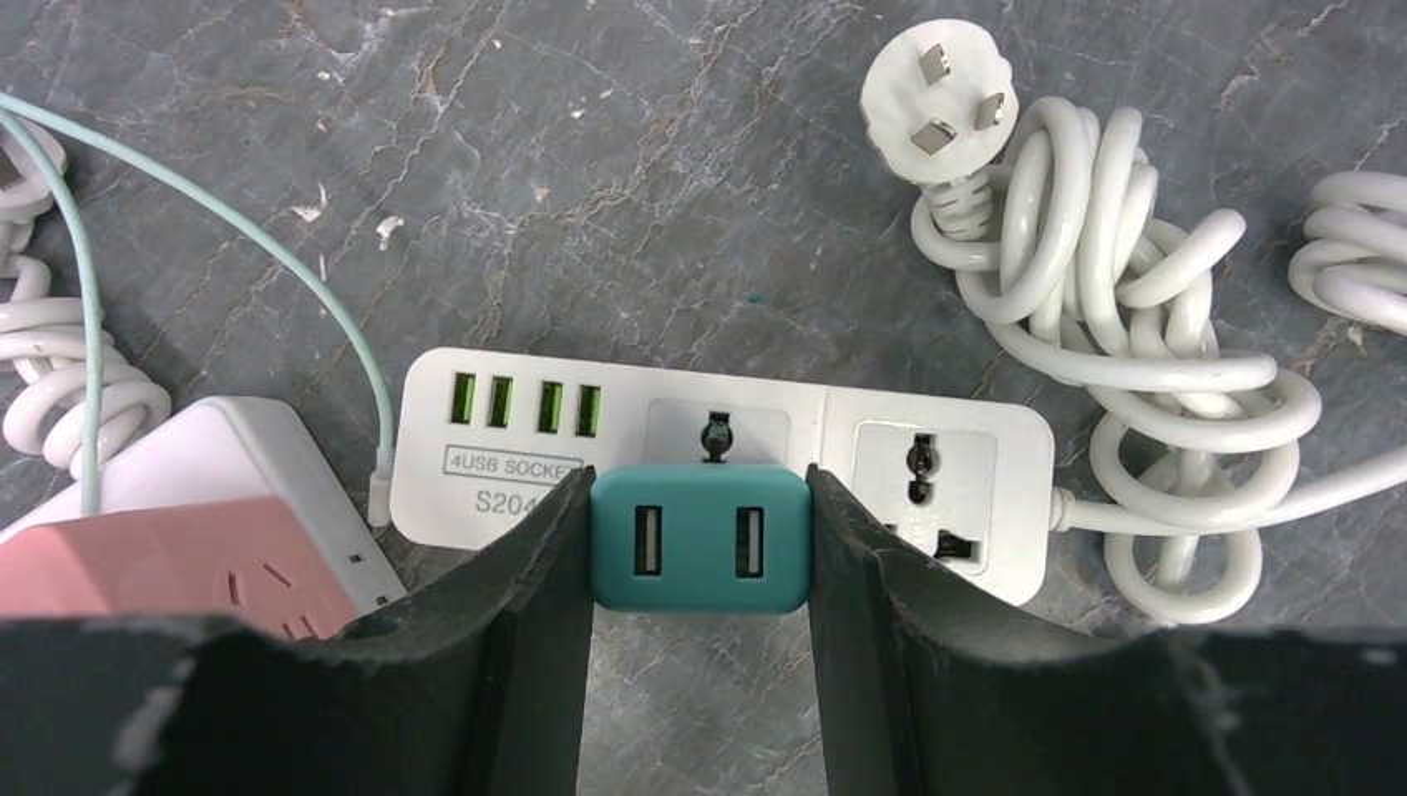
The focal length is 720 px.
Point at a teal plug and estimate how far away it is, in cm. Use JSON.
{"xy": [697, 556], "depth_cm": 12.6}
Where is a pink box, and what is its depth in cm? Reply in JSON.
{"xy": [183, 566], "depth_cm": 13.3}
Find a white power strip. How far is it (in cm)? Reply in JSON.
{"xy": [505, 473], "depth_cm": 17.3}
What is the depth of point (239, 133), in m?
0.214
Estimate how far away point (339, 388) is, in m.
0.207
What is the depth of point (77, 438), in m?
0.182
